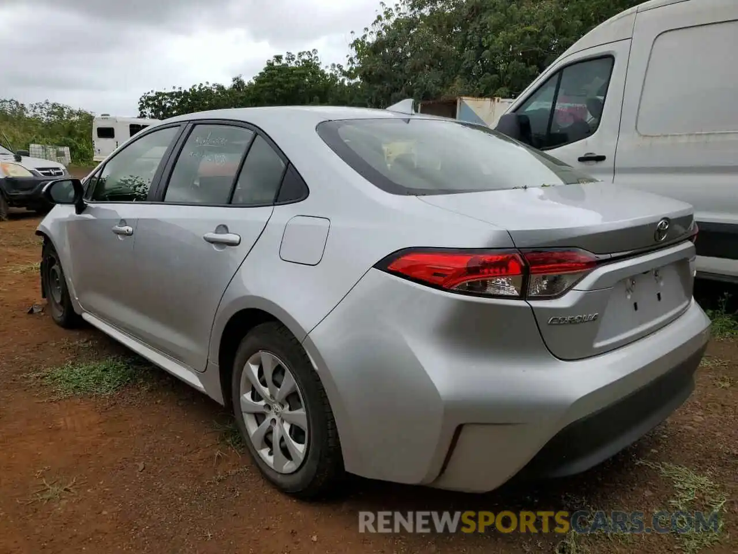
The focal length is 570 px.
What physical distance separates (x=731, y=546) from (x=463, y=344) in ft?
4.17

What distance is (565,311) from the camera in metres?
1.70

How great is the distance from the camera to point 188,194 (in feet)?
9.12

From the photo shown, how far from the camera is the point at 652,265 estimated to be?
1964 mm

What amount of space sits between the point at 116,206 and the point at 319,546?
7.31 feet

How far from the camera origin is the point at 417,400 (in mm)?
1714

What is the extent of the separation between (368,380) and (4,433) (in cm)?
209

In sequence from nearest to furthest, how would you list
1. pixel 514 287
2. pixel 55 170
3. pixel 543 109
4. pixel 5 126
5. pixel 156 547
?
1. pixel 514 287
2. pixel 156 547
3. pixel 543 109
4. pixel 55 170
5. pixel 5 126

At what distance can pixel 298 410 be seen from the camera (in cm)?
211

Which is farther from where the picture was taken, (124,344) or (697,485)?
(124,344)

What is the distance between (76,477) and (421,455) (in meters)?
1.59

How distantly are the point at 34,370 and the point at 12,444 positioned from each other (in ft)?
3.16

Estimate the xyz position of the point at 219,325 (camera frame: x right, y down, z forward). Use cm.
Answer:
(-62, 20, 240)

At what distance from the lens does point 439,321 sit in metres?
1.68

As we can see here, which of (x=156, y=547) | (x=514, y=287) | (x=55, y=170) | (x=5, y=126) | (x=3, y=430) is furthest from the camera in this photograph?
(x=5, y=126)

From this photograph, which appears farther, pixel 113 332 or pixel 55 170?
pixel 55 170

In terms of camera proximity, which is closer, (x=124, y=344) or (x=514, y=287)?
(x=514, y=287)

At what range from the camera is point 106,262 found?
3.28 meters

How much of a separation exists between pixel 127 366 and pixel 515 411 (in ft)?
8.91

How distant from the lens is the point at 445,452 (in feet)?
5.74

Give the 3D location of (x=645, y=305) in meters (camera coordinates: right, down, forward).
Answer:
(0.96, 0.10, 2.00)

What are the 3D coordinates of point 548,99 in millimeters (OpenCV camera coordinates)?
(1503, -1484, 4805)

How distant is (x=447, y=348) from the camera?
1682 millimetres
